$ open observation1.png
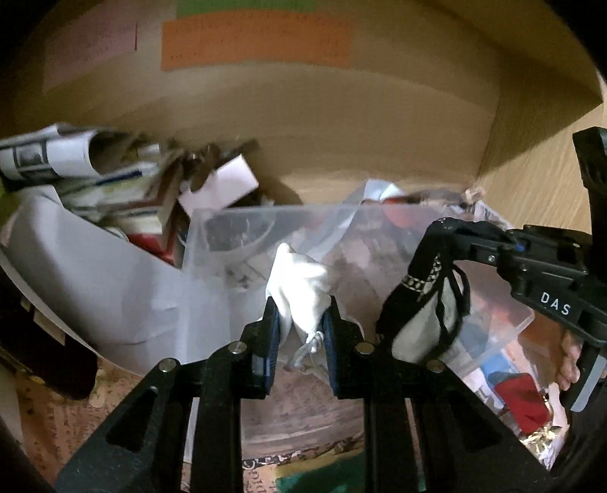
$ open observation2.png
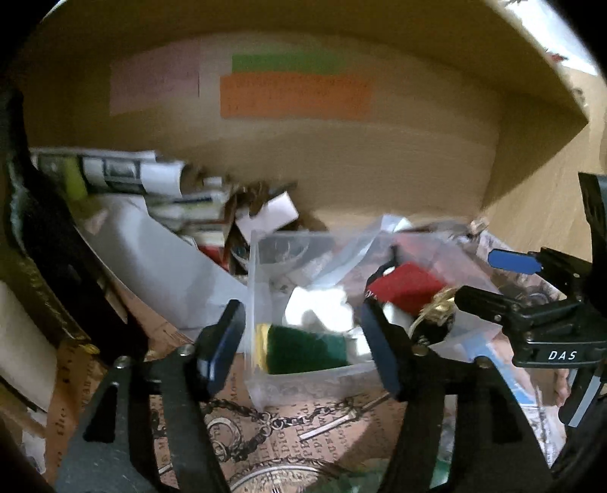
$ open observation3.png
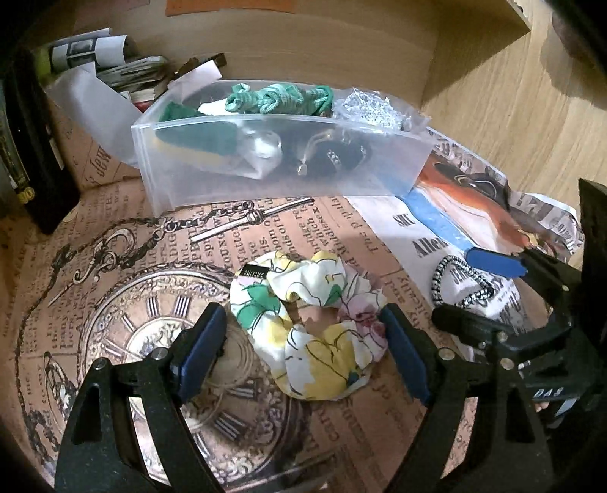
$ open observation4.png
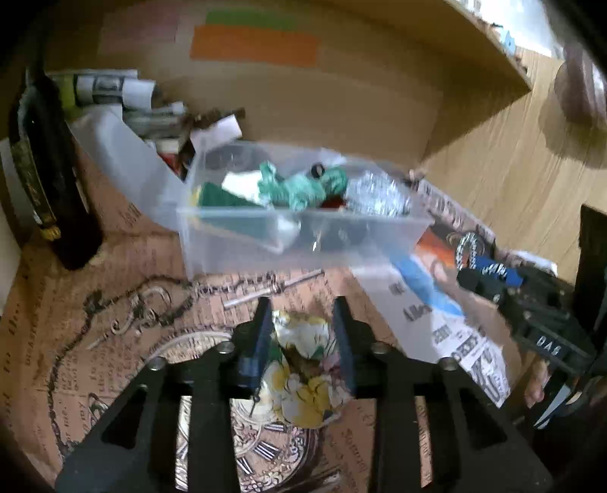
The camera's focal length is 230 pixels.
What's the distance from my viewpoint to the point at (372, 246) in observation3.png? 16.9 centimeters.
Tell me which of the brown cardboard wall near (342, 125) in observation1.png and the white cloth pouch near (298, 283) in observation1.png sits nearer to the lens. The white cloth pouch.
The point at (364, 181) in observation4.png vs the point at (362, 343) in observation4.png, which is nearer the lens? The point at (362, 343) in observation4.png.
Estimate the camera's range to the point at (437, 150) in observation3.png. 38.7 centimeters.
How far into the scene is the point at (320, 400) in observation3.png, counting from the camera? 9.2 centimeters.
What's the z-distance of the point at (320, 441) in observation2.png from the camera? 13.8 centimeters.
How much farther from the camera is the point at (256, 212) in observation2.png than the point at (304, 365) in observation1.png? 15.1 centimeters.
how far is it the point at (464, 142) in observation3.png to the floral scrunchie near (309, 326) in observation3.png 45.5 centimeters.
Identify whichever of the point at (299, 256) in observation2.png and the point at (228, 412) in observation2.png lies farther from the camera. The point at (299, 256) in observation2.png.
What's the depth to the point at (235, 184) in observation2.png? 28.6 centimeters.
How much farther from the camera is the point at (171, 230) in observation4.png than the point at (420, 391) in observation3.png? 15.7 centimeters.
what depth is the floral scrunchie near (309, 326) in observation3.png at 11.3 centimeters.
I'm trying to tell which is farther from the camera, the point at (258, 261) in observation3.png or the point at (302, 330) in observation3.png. The point at (258, 261) in observation3.png.
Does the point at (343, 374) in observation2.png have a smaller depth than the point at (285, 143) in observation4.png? Yes.
